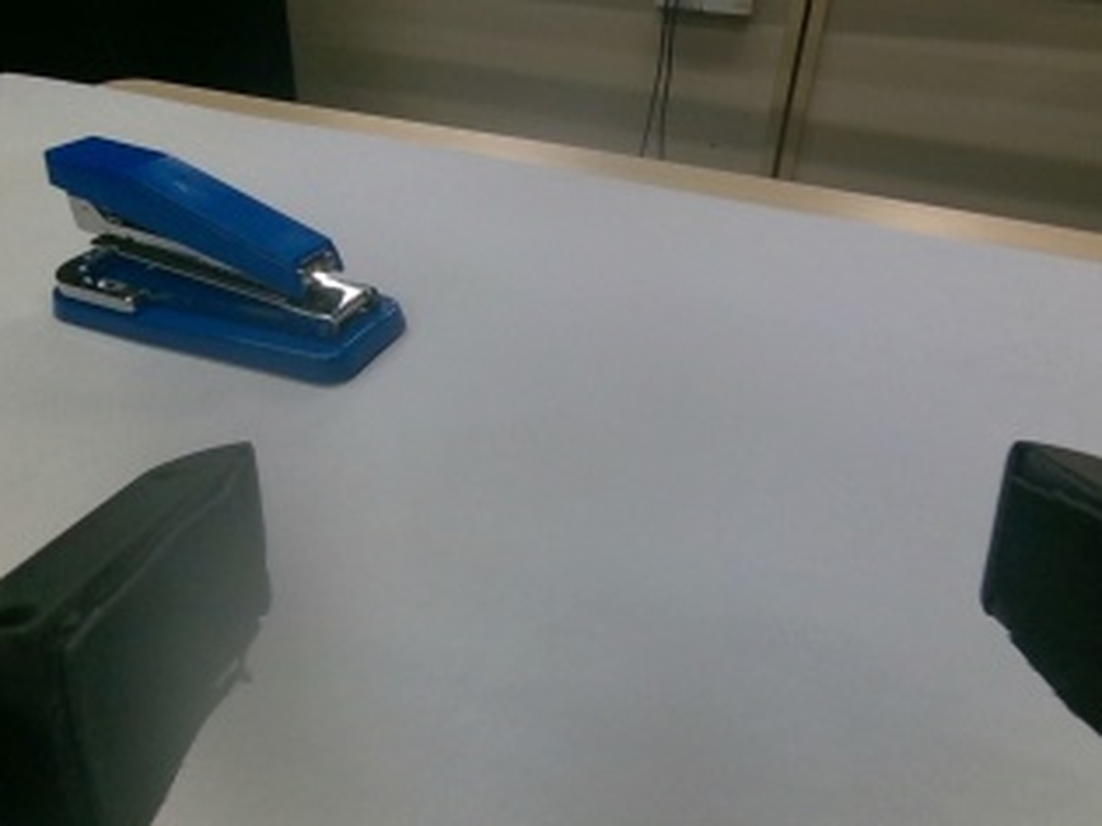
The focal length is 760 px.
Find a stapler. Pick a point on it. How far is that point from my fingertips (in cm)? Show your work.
Where the fingertips would meet: pixel (615, 463), depth ≈ 11.2 cm
Stapler: pixel (204, 278), depth ≈ 26.9 cm
Forward = object depth - fingertip depth = 26.9 - 11.2 = 15.7 cm
Right of the fingertips ≈ -13.3 cm
Down from the fingertips ≈ -5.6 cm
Straight-line distance = √(forward² + right² + down²) = √(15.7² + (-13.3)² + (-5.6)²) = 21.3 cm
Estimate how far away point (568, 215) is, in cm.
37.6
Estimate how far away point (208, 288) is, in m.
0.27
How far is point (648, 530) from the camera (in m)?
0.21
